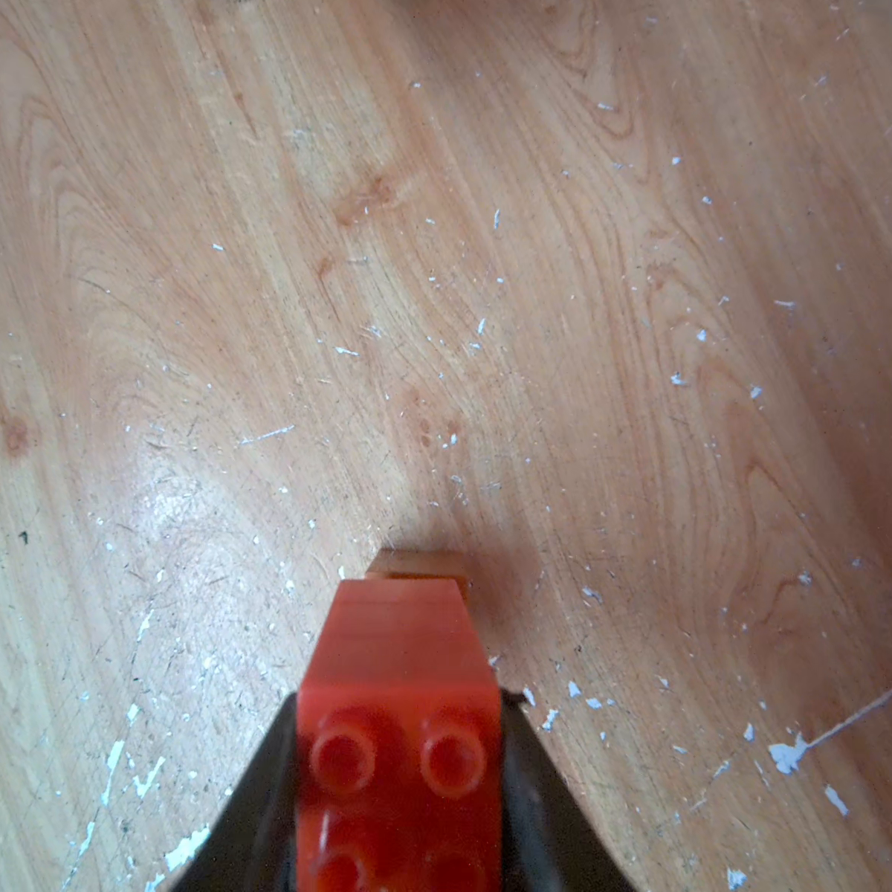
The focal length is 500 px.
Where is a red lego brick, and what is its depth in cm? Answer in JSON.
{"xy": [401, 729], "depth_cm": 7.2}
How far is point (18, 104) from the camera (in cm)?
19.6
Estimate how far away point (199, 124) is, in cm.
18.8
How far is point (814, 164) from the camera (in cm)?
16.4
